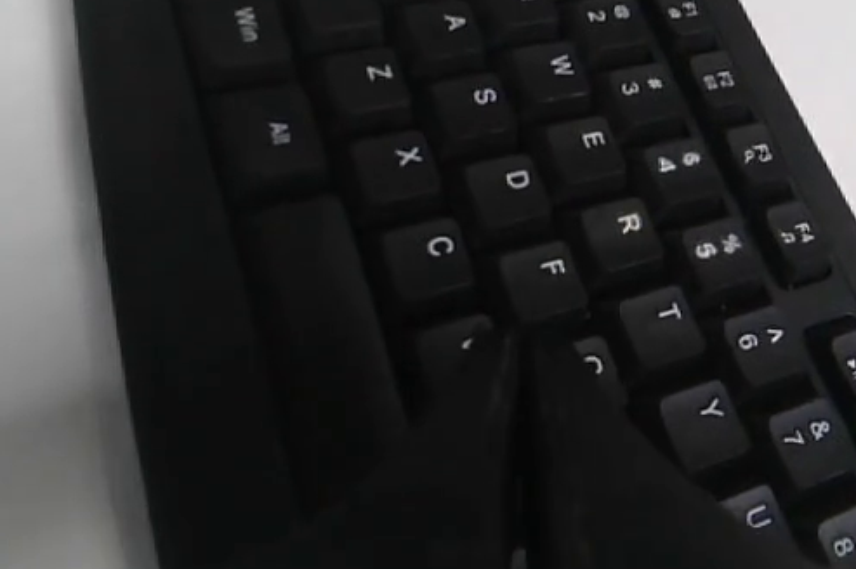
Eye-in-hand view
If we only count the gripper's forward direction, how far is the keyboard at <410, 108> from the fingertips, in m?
Roughly 0.063 meters
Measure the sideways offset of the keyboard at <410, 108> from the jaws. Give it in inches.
0.8 inches left
